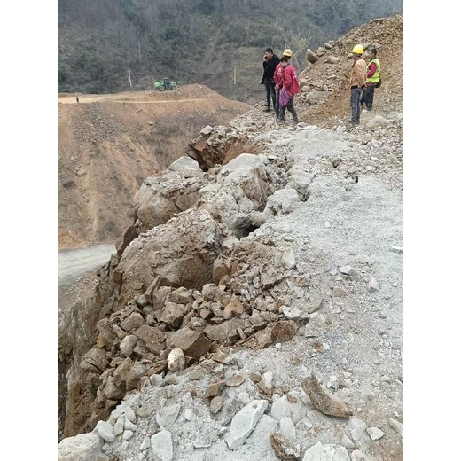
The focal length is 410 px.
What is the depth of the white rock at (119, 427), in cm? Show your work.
Edges: (120, 416), (117, 435)
Real size ≈ 15.1 cm
Size in the image = √((120 - 117)² + (435 - 416)²) = 19 px
Depth = focal length × real size / size in the image = 410 × 15.1 / 19 = 325.8 cm
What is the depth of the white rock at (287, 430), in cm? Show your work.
Edges: (287, 416), (289, 440)
Real size ≈ 16.3 cm
Size in the image = √((289 - 287)² + (440 - 416)²) = 24 px
Depth = focal length × real size / size in the image = 410 × 16.3 / 24 = 278.5 cm
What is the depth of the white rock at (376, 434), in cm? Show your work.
Edges: (367, 433), (384, 433)
Real size ≈ 11.9 cm
Size in the image = 384 - 367 = 17 px
Depth = focal length × real size / size in the image = 410 × 11.9 / 17 = 287.0 cm
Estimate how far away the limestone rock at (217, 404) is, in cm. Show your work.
Edges: (218, 396), (214, 414)
Real size ≈ 15.0 cm
Size in the image = √((218 - 214)² + (414 - 396)²) = 18 px
Depth = focal length × real size / size in the image = 410 × 15.0 / 18 = 341.7 cm
